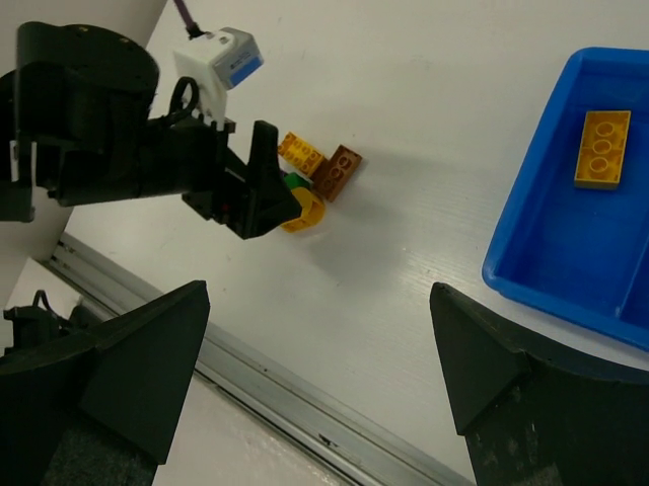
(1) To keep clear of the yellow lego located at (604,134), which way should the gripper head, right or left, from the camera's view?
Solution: left
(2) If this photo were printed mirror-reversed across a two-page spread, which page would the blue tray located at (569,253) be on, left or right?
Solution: left
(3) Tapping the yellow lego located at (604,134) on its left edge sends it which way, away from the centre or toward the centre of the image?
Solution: away from the centre
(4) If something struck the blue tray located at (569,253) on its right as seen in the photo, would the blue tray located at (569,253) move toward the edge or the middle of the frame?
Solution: the middle
